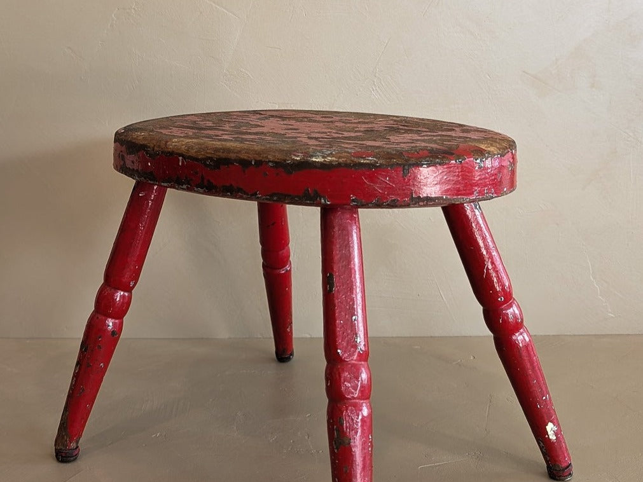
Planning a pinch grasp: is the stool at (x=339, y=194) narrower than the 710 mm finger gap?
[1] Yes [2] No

[1] Yes

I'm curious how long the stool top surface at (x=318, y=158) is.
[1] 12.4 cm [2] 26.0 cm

[2] 26.0 cm

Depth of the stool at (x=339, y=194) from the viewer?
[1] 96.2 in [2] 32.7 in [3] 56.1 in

[2] 32.7 in

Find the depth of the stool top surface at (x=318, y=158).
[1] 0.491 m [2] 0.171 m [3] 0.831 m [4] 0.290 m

[3] 0.831 m

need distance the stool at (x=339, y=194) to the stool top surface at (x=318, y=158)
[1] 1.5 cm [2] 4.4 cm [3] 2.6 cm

[3] 2.6 cm

